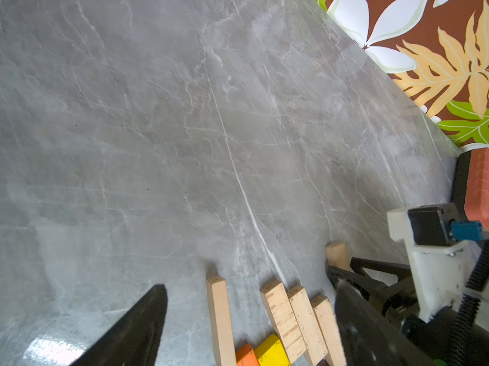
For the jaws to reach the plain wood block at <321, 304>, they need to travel 9cm right, 15cm down and 10cm forward.
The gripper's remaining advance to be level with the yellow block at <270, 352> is 5cm.
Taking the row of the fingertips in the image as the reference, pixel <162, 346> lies below it.
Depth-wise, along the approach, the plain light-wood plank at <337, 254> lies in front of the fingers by 15cm.
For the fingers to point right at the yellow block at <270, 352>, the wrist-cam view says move down.
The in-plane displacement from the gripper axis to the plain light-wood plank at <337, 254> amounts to 12cm right and 13cm down.
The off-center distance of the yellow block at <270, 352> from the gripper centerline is 2cm right.
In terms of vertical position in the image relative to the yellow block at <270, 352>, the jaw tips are further up.
